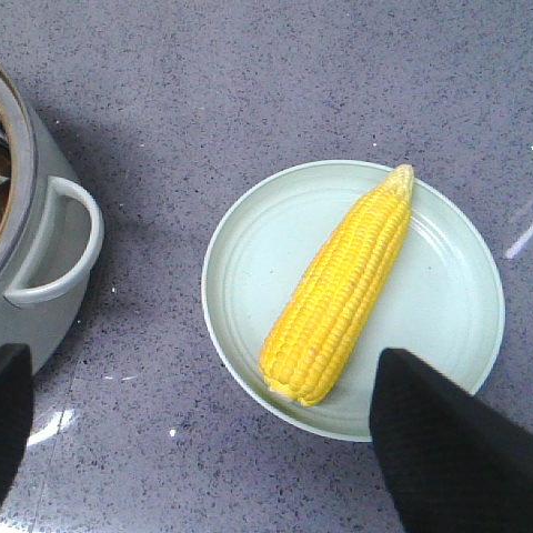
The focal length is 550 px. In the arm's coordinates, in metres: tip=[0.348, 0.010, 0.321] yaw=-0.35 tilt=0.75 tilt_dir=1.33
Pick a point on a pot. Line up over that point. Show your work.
Pot: pixel (19, 293)
Spot straight below the gripper: (237, 440)
Gap right in the picture ≈ -0.108 m
Gap up in the picture ≈ 0.066 m
Picture right, in the arm's axes = (cos(yaw), sin(yaw)) = (cos(-0.35), sin(-0.35)) = (0.939, -0.343)
Picture up, in the arm's axes = (-sin(yaw), cos(yaw)) = (0.343, 0.939)
Move = gap right × picture right + gap up × picture up = -0.108 × (0.939, -0.343) + 0.066 × (0.343, 0.939) = (-0.079, 0.099) m
Target = tip + move = (0.348, 0.010) + (-0.079, 0.099) = (0.269, 0.109) m
Length of the move = √((-0.079)² + 0.099²) = 0.127 m
Lined up already (within 0.02 m)? 0.127 ≥ 0.02, so no
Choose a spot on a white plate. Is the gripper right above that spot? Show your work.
White plate: pixel (438, 310)
Spot straight below the gripper: (237, 440)
Gap right in the picture ≈ 0.139 m
Gap up in the picture ≈ 0.087 m
Picture right, in the arm's axes = (cos(yaw), sin(yaw)) = (cos(-0.35), sin(-0.35)) = (0.939, -0.343)
Picture up, in the arm's axes = (-sin(yaw), cos(yaw)) = (0.343, 0.939)
Move = gap right × picture right + gap up × picture up = 0.139 × (0.939, -0.343) + 0.087 × (0.343, 0.939) = (0.160, 0.034) m
Target = tip + move = (0.348, 0.010) + (0.160, 0.034) = (0.508, 0.044) m
Length of the move = √(0.160² + 0.034²) = 0.164 m
Lined up (within 0.02 m)? 0.164 ≥ 0.02, so no
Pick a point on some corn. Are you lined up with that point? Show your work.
Corn: pixel (310, 343)
Spot straight below the gripper: (237, 440)
Gap right in the picture ≈ 0.046 m
Gap up in the picture ≈ 0.055 m
Picture right, in the arm's axes = (cos(yaw), sin(yaw)) = (cos(-0.35), sin(-0.35)) = (0.939, -0.343)
Picture up, in the arm's axes = (-sin(yaw), cos(yaw)) = (0.343, 0.939)
Move = gap right × picture right + gap up × picture up = 0.046 × (0.939, -0.343) + 0.055 × (0.343, 0.939) = (0.062, 0.036) m
Target = tip + move = (0.348, 0.010) + (0.062, 0.036) = (0.410, 0.046) m
Length of the move = √(0.062² + 0.036²) = 0.072 m
Lined up (within 0.02 m)? 0.072 ≥ 0.02, so no
